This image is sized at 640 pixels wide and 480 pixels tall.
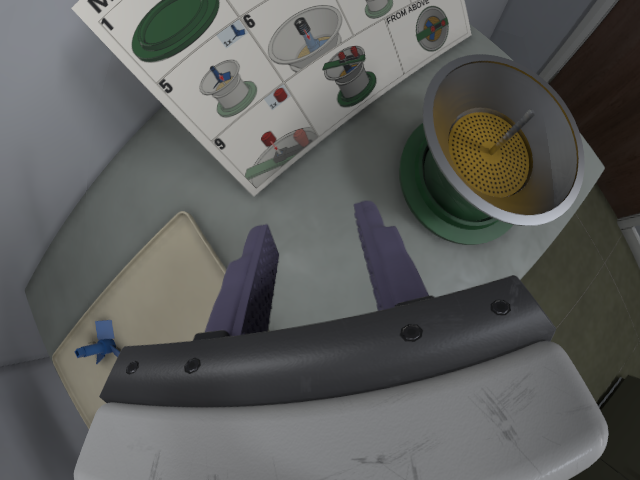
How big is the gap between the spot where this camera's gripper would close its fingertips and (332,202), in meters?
0.210

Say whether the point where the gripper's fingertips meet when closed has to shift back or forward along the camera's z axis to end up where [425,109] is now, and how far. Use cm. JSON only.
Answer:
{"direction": "forward", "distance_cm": 6.2}

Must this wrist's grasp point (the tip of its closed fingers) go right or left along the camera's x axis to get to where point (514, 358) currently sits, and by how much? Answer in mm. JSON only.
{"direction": "right", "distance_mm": 39}

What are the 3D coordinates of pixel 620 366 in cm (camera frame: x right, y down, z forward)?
(164.2, 69.1, 93.5)

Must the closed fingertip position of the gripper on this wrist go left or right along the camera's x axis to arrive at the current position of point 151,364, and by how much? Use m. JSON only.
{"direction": "left", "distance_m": 0.041}

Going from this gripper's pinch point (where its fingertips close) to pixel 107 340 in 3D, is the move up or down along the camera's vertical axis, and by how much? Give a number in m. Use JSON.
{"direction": "down", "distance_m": 0.160}

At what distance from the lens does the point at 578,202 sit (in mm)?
314

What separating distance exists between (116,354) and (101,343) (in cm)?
3.0

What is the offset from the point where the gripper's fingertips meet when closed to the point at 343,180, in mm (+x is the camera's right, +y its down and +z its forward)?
(31, -67, 207)

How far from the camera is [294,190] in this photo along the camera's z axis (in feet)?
1.200

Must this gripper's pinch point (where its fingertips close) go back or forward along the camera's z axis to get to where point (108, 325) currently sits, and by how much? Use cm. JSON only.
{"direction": "forward", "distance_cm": 22.2}

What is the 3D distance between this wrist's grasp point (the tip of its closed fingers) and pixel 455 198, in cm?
18.8

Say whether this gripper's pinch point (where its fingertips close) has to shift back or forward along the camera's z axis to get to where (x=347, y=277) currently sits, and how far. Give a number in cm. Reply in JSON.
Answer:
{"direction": "forward", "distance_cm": 19.4}

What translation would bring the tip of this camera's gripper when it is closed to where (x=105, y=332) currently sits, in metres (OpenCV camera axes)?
(-0.333, 0.150, 0.217)

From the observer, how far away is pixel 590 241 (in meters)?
1.047

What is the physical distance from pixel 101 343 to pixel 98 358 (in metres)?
0.042

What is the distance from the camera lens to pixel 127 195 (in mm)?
401

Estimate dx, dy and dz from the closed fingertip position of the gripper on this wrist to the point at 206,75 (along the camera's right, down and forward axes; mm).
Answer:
(-107, -154, 93)

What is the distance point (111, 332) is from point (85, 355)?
0.065 m

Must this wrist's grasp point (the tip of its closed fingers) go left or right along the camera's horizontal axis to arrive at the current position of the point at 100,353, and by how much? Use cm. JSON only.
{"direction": "left", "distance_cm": 33.7}
